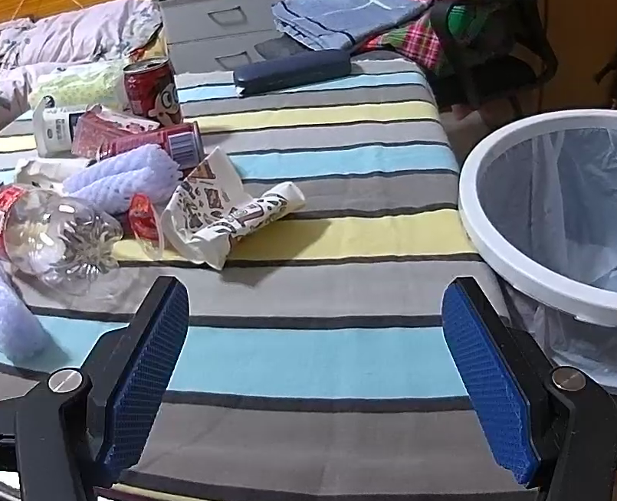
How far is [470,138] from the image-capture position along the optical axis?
1.38m

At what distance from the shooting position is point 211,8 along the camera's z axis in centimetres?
118.5

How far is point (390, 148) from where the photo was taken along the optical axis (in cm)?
38.5

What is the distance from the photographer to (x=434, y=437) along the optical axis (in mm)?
182

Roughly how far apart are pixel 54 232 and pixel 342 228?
18.2cm

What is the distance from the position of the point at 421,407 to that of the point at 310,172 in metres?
0.22

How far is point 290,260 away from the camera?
0.943 ft

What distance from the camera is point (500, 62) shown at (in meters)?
0.85

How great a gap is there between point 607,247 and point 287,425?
1.208 feet

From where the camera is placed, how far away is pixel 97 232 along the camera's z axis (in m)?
0.27

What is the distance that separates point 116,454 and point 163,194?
0.793 ft

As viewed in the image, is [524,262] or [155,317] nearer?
[155,317]

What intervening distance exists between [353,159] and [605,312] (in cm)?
23.8

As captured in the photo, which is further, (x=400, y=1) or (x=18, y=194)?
(x=400, y=1)

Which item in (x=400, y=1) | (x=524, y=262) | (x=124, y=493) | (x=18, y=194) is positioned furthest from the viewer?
(x=400, y=1)

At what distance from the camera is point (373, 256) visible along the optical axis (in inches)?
11.05

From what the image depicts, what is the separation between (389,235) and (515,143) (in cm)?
14.7

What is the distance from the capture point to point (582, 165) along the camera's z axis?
0.37 meters

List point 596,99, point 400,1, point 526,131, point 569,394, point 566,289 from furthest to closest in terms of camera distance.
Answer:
point 596,99 → point 400,1 → point 526,131 → point 566,289 → point 569,394

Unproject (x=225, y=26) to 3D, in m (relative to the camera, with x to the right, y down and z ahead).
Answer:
(-0.239, -0.629, 1.216)

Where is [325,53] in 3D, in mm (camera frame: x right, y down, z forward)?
(21, -247, 557)

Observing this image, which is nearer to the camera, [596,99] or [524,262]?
[524,262]

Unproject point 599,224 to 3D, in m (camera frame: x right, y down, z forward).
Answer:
(0.278, -0.014, 0.390)
